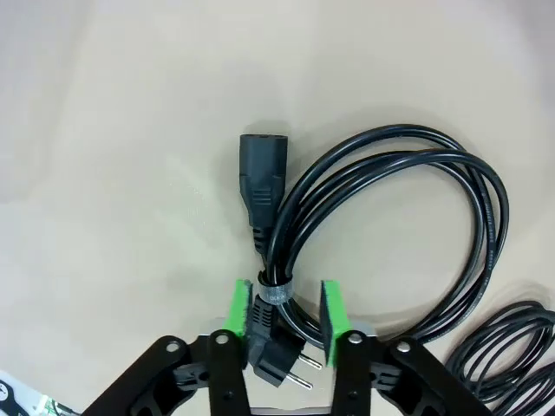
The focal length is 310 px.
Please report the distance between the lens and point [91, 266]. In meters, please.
0.183m, roughly.
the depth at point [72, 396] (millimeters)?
About 265mm from the camera.
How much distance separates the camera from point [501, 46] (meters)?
About 0.126m from the camera.
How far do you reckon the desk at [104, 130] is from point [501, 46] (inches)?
About 8.8in.
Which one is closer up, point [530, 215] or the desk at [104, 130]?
The desk at [104, 130] is closer to the camera.
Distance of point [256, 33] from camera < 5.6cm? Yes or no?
No
